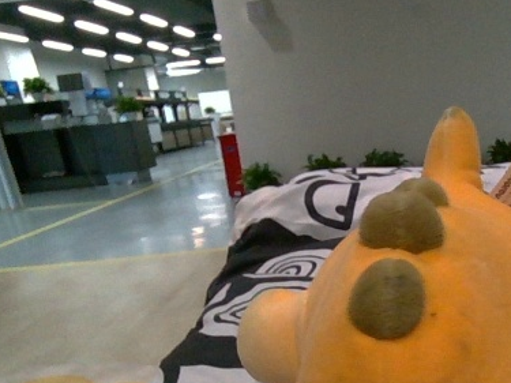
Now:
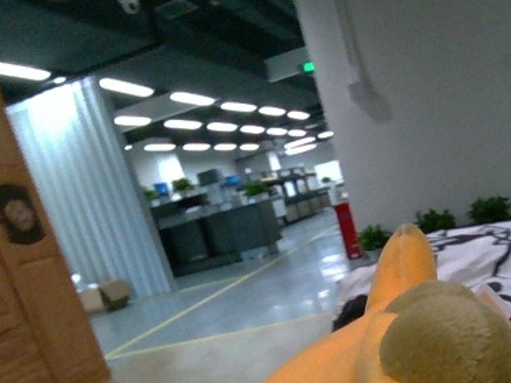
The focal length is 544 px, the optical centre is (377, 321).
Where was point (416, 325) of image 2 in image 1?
moved
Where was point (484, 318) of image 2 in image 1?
moved
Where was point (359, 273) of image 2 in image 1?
[263, 195]
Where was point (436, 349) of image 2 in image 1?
moved
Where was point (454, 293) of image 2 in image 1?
moved
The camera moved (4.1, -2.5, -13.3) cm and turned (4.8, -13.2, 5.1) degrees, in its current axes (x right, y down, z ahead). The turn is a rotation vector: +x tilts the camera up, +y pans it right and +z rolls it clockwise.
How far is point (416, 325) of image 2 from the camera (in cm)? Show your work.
Same point in image 1: it moved, so can't triangulate
Depth by eye ≈ 8.4 cm
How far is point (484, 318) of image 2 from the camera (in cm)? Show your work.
Same point in image 1: it moved, so can't triangulate
Depth by eye ≈ 8.3 cm
